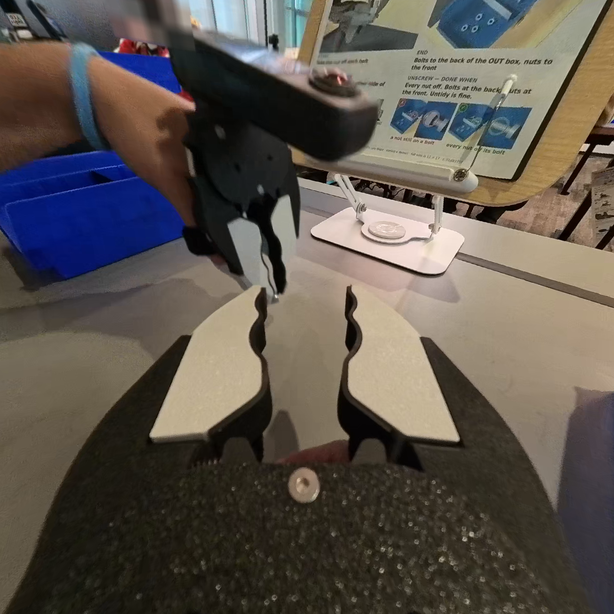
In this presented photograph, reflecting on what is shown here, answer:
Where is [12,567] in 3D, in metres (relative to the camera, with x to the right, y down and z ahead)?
(-0.158, 0.139, 0.138)

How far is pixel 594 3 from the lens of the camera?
8.19 inches

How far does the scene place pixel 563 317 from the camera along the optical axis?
0.292m

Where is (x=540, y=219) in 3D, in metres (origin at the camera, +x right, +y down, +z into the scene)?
(2.145, -0.800, 2.365)

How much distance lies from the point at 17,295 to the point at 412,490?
455mm

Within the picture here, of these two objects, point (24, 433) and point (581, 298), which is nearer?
point (24, 433)

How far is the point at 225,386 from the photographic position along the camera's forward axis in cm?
7.3

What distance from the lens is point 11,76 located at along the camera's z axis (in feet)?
0.508

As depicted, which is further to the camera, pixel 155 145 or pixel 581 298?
pixel 581 298

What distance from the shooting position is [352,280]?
343 millimetres

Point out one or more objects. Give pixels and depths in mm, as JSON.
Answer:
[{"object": "grey counter", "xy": [498, 332], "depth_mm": 273}, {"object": "blue bin", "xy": [83, 212], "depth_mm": 310}]

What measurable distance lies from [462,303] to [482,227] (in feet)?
0.842

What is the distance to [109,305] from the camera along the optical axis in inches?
11.80

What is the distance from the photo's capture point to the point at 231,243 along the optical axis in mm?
185

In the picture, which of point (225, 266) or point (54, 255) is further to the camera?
point (54, 255)

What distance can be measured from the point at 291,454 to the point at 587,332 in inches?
13.06

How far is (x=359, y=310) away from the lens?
10.6 cm

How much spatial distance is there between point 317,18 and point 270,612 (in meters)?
0.513
